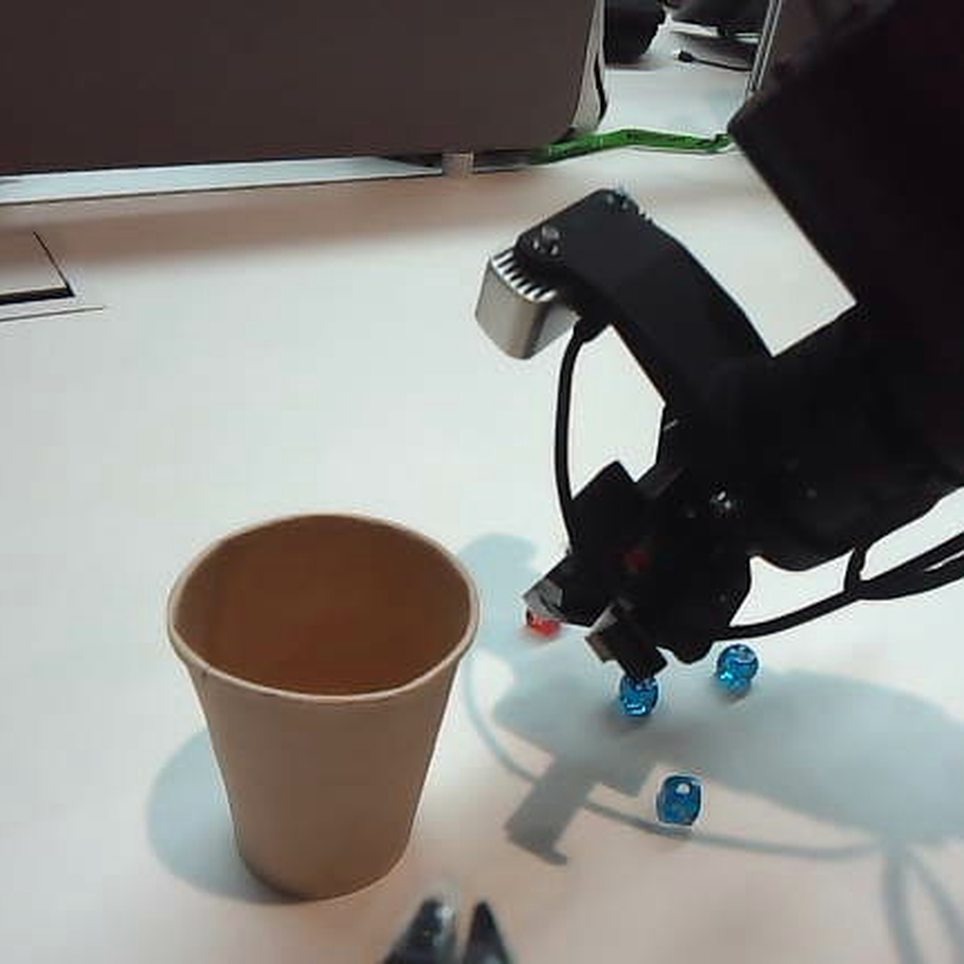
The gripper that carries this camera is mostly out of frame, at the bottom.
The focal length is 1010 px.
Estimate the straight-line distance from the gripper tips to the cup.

21.6 cm

